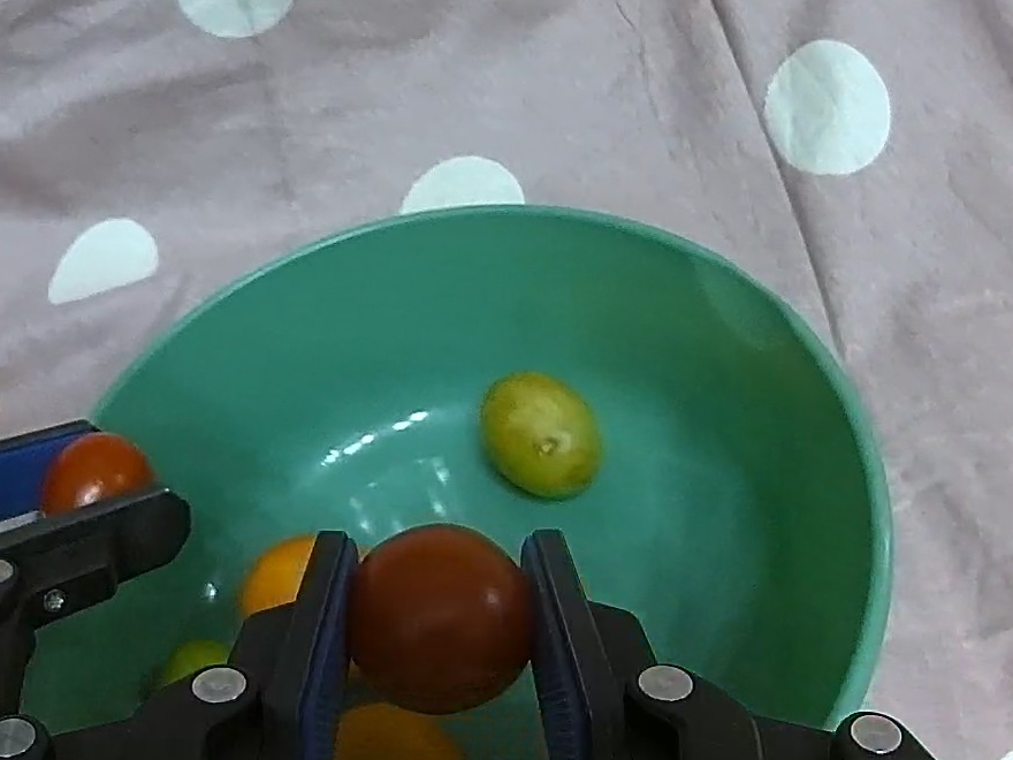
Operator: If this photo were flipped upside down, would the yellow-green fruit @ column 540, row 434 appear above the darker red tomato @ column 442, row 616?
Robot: no
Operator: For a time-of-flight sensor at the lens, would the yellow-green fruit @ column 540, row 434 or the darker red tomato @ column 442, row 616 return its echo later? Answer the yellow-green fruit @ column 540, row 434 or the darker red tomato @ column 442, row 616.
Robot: the yellow-green fruit
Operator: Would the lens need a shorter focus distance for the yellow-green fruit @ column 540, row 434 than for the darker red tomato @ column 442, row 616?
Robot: no
